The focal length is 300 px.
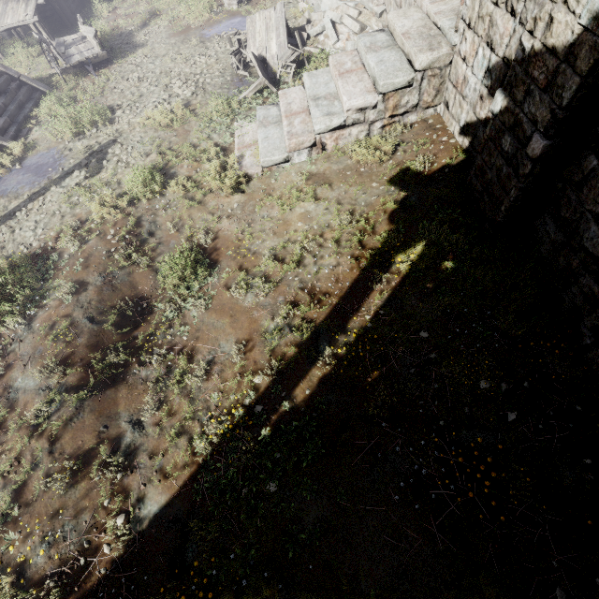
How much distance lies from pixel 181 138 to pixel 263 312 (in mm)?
6555

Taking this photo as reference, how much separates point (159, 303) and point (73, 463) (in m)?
3.21

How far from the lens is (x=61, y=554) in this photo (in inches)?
169

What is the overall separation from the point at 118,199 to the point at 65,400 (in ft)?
17.2

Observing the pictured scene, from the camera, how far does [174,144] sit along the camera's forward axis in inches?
351

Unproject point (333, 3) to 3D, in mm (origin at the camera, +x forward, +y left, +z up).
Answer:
(10336, -1179, 10223)

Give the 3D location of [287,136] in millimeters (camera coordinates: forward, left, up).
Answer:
(7324, 286, 3994)

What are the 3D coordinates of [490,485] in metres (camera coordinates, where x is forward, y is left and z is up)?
(3.75, -2.40, -2.33)

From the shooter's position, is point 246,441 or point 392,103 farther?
point 392,103

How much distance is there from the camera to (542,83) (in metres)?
3.58

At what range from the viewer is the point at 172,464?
16.0ft

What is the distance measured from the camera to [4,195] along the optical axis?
9.03 m

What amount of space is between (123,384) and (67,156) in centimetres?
825

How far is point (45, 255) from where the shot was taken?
728 centimetres

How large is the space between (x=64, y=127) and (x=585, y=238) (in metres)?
14.6

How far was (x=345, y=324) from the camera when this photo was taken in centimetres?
540

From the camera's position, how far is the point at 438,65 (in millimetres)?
6125

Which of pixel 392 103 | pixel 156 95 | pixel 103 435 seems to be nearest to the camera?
pixel 103 435

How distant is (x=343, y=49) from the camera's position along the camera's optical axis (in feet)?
32.5

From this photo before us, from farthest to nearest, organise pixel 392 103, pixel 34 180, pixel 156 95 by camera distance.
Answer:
pixel 156 95
pixel 34 180
pixel 392 103

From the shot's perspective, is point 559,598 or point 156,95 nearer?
point 559,598

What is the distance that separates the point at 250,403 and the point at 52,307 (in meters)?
5.02

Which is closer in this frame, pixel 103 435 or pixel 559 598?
pixel 559 598
